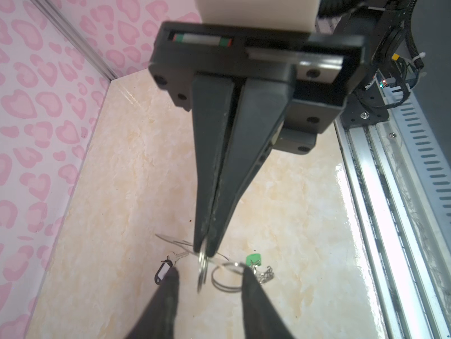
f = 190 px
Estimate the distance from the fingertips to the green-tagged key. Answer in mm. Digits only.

276

